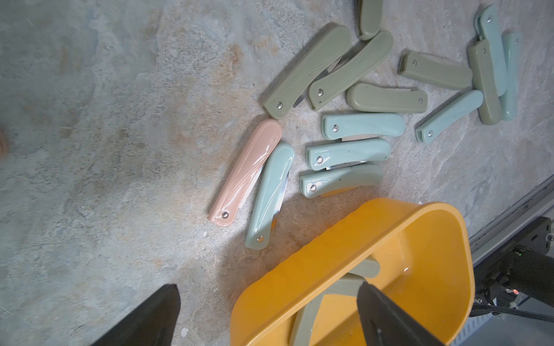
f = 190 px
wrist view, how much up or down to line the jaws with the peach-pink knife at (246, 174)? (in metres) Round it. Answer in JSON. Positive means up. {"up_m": 0.02}
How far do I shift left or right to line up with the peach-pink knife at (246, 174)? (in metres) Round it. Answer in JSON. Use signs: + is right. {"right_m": -0.02}
